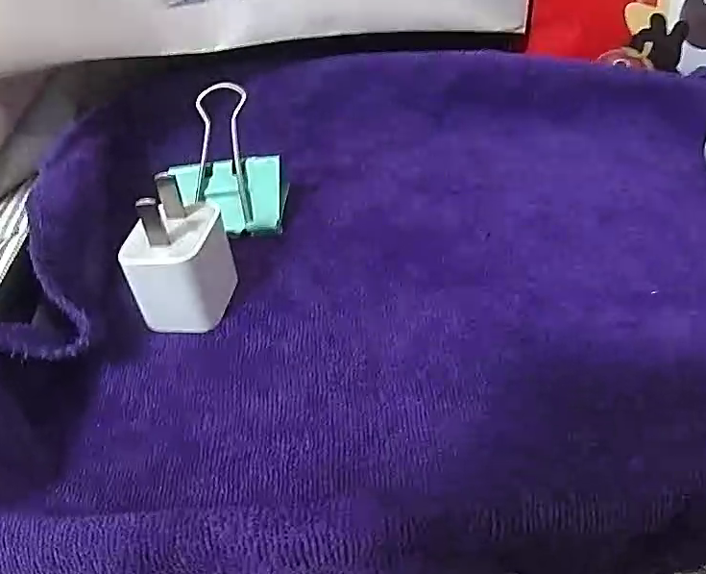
Prompt: Tell me how far into the scene the green binder clip seen at (232, 188) sits, measured from the camera.
Response: approx. 20.0 centimetres

Prompt: How far does the white plug adapter seen at (181, 269) lie from the point of view of this shot?
Response: approx. 15.6 centimetres

Prompt: what depth is the purple towel seen at (459, 355) at
Response: approx. 15.7 centimetres

